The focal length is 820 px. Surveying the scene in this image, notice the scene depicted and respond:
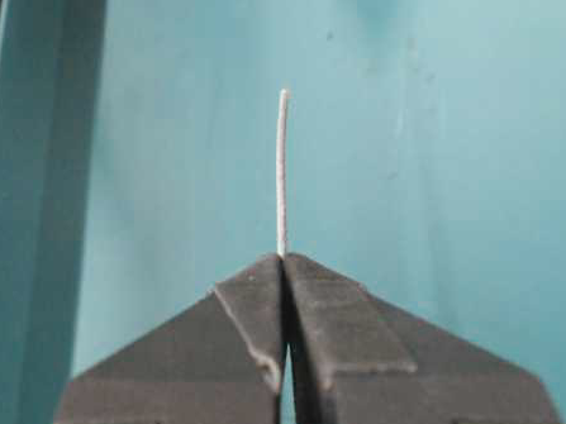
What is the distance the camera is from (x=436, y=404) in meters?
0.080

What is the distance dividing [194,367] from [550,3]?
229 mm

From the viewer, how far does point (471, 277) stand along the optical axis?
0.785 ft

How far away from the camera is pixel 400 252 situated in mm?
242

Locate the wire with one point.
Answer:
(281, 177)

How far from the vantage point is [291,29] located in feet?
0.890

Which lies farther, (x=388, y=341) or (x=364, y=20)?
(x=364, y=20)

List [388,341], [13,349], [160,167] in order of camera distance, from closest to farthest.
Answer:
[388,341] < [13,349] < [160,167]

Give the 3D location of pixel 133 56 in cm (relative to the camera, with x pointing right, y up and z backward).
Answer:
(-4.8, 5.0, -26.7)

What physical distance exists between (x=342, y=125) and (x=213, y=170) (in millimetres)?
43

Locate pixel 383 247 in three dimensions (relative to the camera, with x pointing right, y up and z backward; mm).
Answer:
(29, -10, -243)

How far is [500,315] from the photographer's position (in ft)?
0.770

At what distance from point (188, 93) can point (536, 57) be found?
111 millimetres

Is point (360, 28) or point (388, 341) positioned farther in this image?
point (360, 28)

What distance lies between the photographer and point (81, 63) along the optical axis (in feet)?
0.870

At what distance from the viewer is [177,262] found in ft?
0.788

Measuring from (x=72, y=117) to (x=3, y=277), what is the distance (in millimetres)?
56

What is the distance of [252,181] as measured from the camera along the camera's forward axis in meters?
0.251
